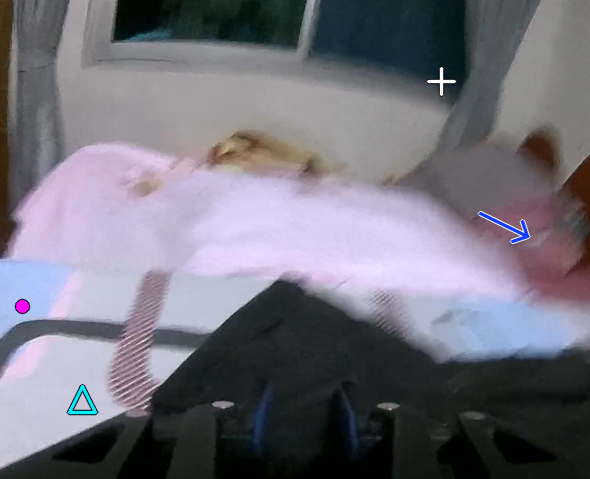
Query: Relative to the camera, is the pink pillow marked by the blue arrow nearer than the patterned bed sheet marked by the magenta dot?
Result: nope
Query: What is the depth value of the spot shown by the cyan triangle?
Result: approximately 18.8 cm
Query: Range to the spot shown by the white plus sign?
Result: approximately 157.7 cm
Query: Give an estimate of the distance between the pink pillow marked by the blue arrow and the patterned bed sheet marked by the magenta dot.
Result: approximately 133.9 cm
